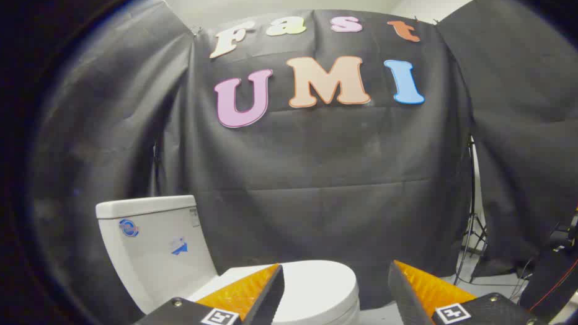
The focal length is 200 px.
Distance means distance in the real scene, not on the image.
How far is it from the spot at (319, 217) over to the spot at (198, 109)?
Approximately 89.1 cm.

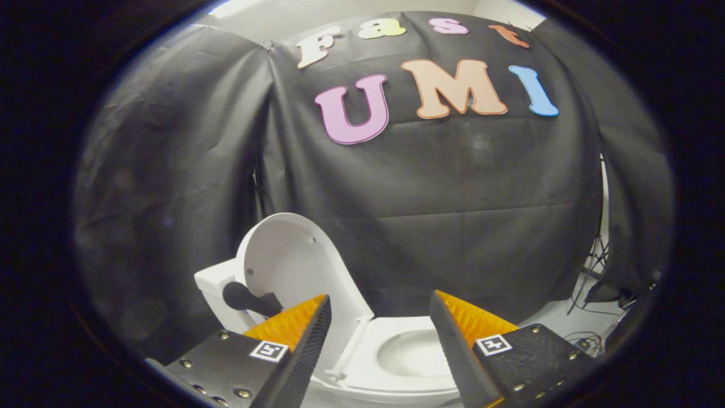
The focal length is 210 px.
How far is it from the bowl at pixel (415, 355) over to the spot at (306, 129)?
Approximately 103.7 cm.

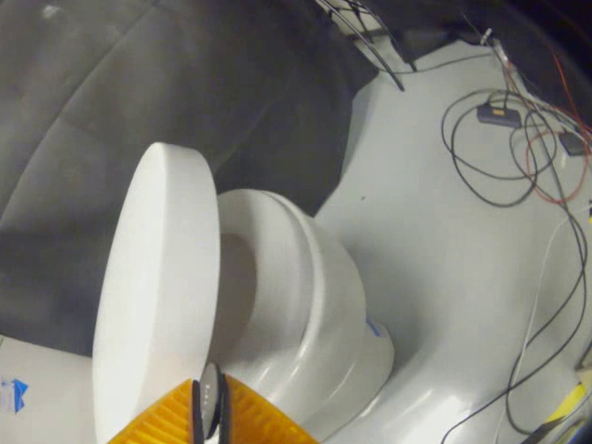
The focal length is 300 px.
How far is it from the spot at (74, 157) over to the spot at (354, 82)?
Approximately 84.8 cm.

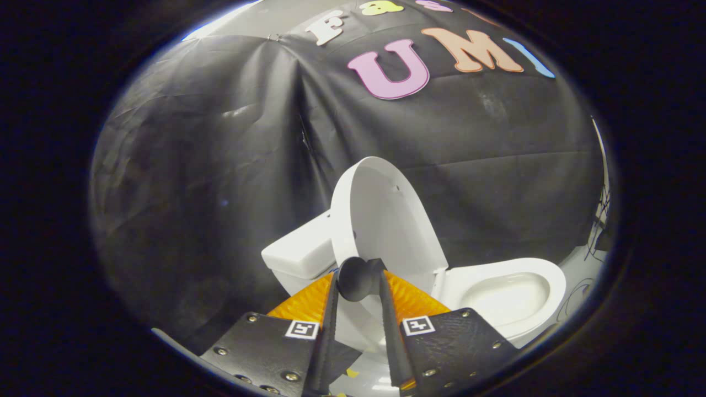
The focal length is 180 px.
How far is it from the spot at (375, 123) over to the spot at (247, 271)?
Approximately 80.0 cm.

